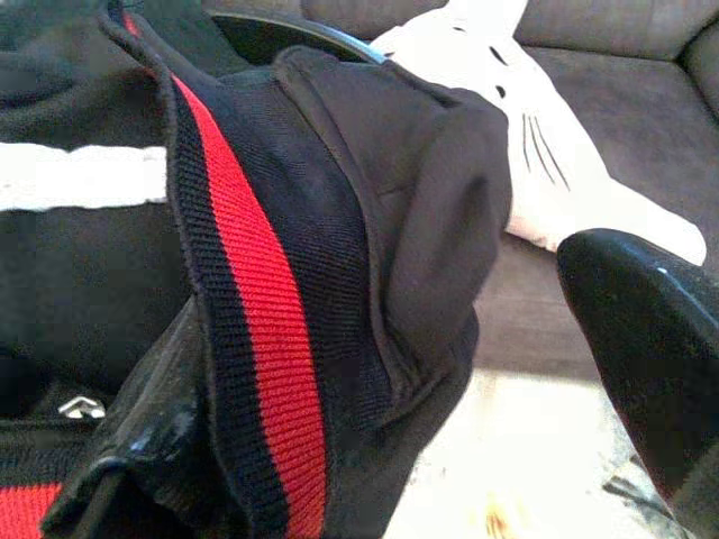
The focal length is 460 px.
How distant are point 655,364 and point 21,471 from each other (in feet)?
0.361

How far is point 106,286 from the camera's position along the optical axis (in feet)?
0.381

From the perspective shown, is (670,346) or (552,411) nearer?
(670,346)

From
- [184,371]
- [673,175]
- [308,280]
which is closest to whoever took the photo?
[184,371]

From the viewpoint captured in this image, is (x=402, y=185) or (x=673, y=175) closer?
(x=402, y=185)

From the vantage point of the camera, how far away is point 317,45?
269mm

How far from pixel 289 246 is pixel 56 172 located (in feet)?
0.246

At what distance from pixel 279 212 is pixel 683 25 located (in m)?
0.947

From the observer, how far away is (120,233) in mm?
117

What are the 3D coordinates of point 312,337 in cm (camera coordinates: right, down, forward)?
(-0.8, 1.3, 7.9)

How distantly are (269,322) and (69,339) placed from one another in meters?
0.075

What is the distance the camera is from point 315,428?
72 mm

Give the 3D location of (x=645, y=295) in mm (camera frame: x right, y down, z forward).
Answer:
(47, 6, 75)

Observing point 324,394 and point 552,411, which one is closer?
point 324,394

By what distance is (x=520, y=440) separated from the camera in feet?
2.746

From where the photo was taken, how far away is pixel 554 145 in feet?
1.650

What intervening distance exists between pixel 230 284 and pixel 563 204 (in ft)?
1.634

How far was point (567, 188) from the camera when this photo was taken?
0.497 m

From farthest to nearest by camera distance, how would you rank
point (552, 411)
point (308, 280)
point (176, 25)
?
point (552, 411) → point (176, 25) → point (308, 280)

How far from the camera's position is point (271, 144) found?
4.49 inches

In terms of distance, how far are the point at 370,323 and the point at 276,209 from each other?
1.61 inches

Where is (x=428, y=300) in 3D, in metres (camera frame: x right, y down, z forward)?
(0.019, 0.011, 0.126)

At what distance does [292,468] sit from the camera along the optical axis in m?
0.069
